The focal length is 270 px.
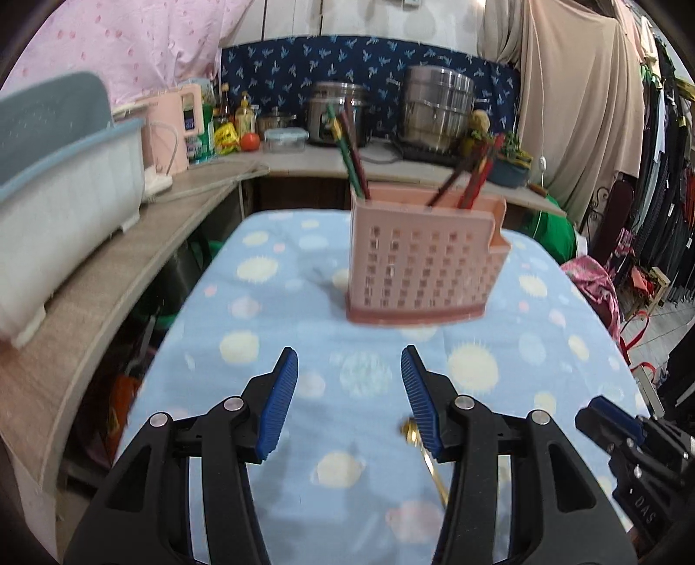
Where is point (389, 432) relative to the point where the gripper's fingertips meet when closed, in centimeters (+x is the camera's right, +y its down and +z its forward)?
(3.7, 9.7, 7.6)

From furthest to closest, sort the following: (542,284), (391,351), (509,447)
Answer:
1. (542,284)
2. (391,351)
3. (509,447)

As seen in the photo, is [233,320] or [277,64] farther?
[277,64]

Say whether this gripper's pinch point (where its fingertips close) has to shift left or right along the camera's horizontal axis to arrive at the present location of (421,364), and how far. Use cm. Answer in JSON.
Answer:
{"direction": "right", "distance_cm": 3.1}

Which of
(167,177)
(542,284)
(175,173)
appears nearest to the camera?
(542,284)

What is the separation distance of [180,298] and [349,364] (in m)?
0.480

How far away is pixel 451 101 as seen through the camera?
0.708 meters

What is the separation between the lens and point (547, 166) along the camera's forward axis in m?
1.004

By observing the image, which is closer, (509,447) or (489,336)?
(509,447)

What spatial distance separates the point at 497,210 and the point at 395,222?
15.7 centimetres

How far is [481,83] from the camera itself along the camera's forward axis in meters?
0.888

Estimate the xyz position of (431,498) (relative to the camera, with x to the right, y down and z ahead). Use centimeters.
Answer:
(6.7, 17.6, 15.6)

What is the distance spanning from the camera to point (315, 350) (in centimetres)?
27.3

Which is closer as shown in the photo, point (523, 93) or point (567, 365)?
point (567, 365)

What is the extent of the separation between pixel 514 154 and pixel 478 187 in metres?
0.658

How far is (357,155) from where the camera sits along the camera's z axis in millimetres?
241

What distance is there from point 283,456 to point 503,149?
94.7cm

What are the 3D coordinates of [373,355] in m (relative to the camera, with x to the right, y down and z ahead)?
(0.026, 0.077, 0.272)

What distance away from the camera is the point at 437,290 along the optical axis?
28.1cm

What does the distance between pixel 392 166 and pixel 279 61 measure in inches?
30.94

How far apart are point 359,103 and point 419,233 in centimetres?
84.4

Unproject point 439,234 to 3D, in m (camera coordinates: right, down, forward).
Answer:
(0.085, -0.044, 0.236)

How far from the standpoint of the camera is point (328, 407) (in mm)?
223

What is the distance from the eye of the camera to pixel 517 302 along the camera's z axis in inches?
13.56

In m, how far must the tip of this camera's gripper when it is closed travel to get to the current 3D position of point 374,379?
0.136

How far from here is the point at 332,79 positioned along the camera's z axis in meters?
0.945

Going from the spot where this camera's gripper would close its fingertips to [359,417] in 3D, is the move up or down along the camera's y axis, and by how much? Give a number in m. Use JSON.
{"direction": "down", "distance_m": 0.086}
